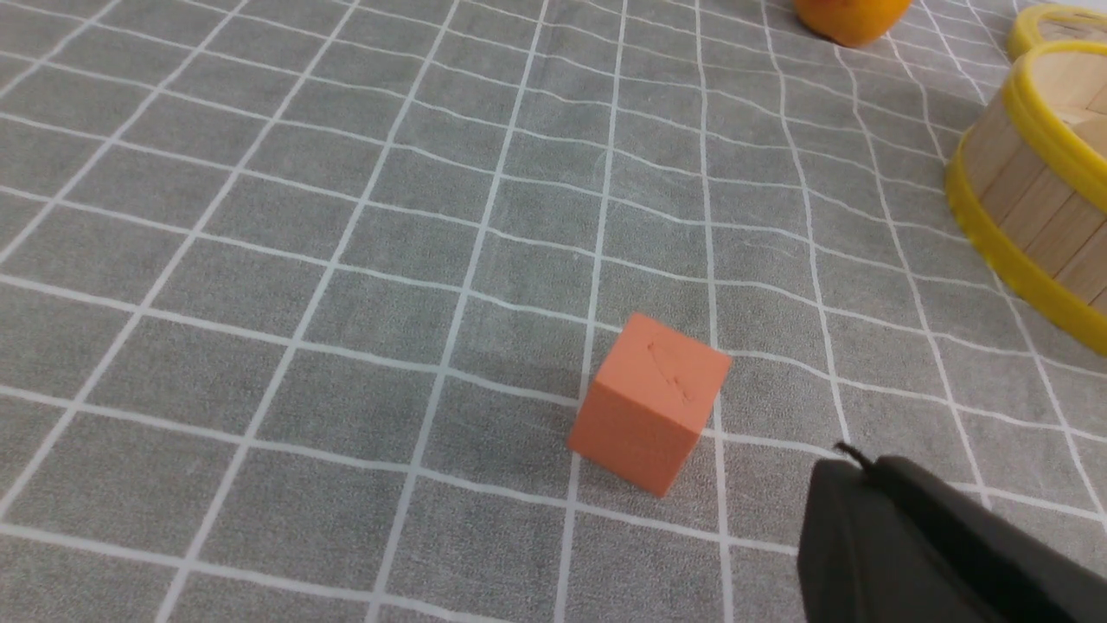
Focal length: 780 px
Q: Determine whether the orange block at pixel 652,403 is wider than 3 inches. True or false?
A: False
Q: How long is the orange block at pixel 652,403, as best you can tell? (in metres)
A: It's 0.048 metres long.
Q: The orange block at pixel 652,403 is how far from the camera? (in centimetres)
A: Depth: 22.5 centimetres.
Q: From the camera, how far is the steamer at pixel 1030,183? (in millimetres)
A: The steamer at pixel 1030,183 sits about 359 millimetres away.
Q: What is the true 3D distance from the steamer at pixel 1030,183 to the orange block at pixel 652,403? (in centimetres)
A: My estimate is 24.7 centimetres.
